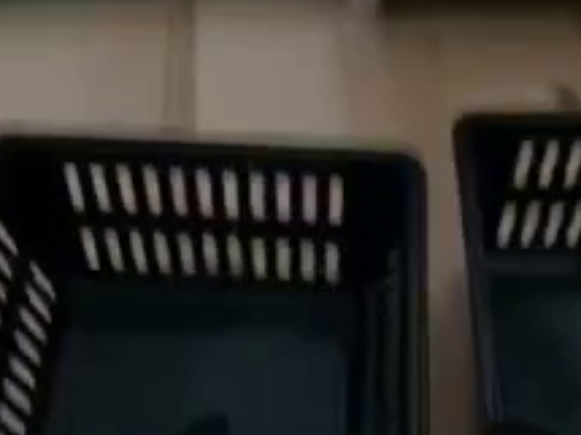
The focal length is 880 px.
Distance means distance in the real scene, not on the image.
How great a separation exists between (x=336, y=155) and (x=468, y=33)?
0.12m

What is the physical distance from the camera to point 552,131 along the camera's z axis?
0.23 m

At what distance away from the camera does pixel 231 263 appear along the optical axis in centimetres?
25.2

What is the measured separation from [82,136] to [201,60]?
0.09 meters

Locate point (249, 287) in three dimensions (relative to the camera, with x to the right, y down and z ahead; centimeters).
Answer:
(-1.2, 2.1, 25.6)

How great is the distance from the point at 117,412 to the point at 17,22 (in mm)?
155

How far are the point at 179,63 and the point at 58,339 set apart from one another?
0.363ft

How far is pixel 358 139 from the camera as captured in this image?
291 mm

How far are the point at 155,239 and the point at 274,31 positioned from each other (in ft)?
0.34

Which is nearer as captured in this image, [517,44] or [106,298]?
[106,298]

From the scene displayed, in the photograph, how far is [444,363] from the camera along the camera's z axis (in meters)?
0.24

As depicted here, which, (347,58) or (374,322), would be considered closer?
(374,322)

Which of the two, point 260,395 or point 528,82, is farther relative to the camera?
point 528,82

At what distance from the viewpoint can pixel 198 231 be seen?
9.53 inches

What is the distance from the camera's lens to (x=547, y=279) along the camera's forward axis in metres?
0.26

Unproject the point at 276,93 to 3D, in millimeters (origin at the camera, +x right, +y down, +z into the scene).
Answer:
(-4, -41, 301)

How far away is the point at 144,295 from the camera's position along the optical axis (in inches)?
10.07

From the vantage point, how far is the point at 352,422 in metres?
0.23

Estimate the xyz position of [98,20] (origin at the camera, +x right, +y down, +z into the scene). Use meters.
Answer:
(-0.068, -0.069, 0.321)

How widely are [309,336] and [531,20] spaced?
0.15 metres

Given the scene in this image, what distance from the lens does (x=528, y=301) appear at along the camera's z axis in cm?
25.3
